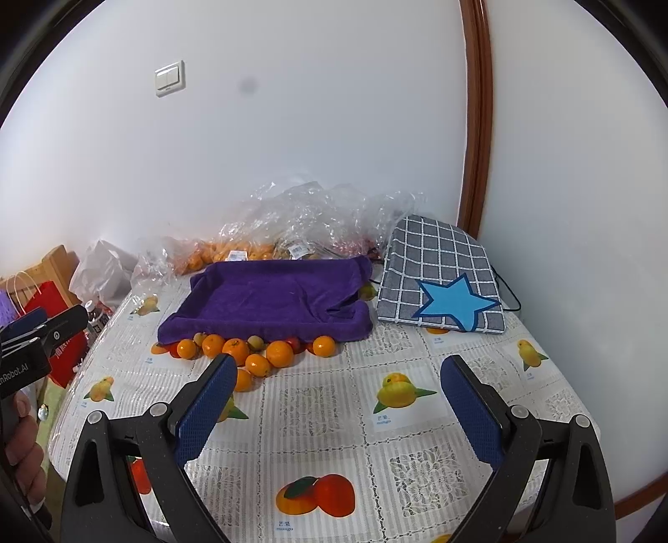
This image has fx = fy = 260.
The surface at x=340, y=80 has a depth from the camera of 48.6cm.
Of the pair the surface at x=256, y=491 and the surface at x=316, y=430, the one farther out is the surface at x=316, y=430.
Taking depth into account, the surface at x=340, y=80 and the surface at x=426, y=368 are 64.8cm apart.
Of the surface at x=294, y=318 and the surface at x=439, y=404, the more remote from the camera is the surface at x=294, y=318.
The real-world distance between the surface at x=316, y=430 and the surface at x=256, y=491 is approximately 10.7cm.
By my estimate, the surface at x=426, y=368 is 34.9cm from the camera.
